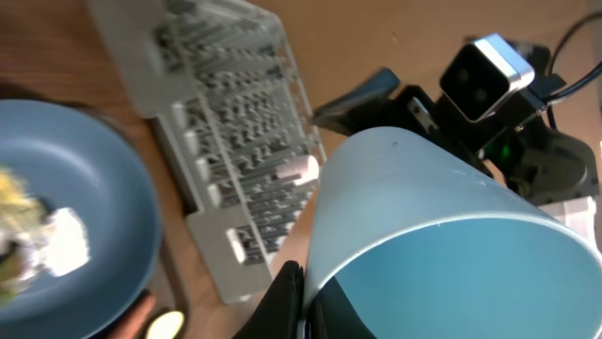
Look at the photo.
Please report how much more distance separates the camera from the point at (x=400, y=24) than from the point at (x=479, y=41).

59.2cm.

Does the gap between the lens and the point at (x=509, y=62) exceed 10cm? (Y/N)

Y.

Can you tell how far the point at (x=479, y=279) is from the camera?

11.4cm.

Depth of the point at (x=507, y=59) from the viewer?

18.7cm.

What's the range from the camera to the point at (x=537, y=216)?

6.8cm.

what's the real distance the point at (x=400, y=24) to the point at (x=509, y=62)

68.9cm.

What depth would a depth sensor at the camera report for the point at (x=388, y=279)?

13.3cm.

